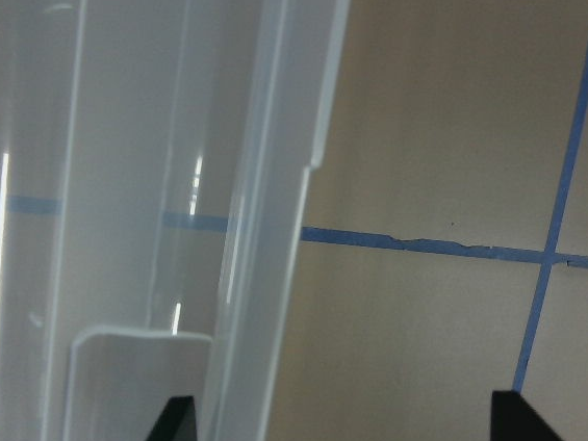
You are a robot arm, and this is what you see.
nearer item, pixel column 359, row 363 vs pixel column 107, row 160	Pixel column 107, row 160.
line length pixel column 474, row 349 to pixel column 279, row 292	16.7 cm.
farther item, pixel column 522, row 404 vs pixel column 474, row 349	Pixel column 474, row 349.
pixel column 381, row 355 depth	36.6 cm.
measured distance pixel column 381, row 355 to pixel column 555, row 108	22.4 cm.
camera depth of pixel column 279, row 292	34.1 cm.
camera depth of pixel column 555, row 108	35.3 cm.
